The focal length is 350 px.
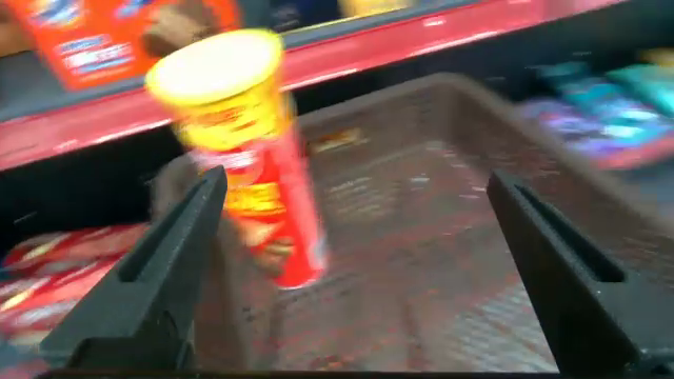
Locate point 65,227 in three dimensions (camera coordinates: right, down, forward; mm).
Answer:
(-569, 77, 719)

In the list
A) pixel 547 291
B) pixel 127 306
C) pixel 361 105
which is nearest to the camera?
pixel 127 306

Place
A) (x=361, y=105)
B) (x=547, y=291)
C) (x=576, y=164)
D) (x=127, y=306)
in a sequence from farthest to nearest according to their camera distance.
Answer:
(x=361, y=105)
(x=576, y=164)
(x=547, y=291)
(x=127, y=306)

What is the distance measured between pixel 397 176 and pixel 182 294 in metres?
0.346

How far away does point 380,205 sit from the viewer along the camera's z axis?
1.259 ft

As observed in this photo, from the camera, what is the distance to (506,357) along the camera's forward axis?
0.889 feet

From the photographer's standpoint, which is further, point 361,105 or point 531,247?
point 361,105

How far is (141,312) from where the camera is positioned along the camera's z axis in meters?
0.067

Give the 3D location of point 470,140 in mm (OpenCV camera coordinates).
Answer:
(153, -57, 391)

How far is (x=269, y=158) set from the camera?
8.30 inches

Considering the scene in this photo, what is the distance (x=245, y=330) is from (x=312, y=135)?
209 millimetres

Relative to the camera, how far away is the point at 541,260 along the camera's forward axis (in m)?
0.090

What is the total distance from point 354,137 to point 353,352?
22.5cm

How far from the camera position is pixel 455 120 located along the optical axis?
0.406 metres

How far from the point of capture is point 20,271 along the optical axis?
1.944 ft

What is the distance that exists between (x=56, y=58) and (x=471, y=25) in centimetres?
40.4

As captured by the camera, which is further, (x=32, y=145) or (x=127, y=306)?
(x=32, y=145)

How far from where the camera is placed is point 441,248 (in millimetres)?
340

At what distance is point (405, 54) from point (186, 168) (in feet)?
0.804

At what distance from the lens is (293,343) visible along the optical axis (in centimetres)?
29.7

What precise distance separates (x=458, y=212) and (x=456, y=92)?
140 millimetres

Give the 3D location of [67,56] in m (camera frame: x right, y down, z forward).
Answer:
(-0.250, -0.126, 0.318)

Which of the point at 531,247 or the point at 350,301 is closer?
the point at 531,247
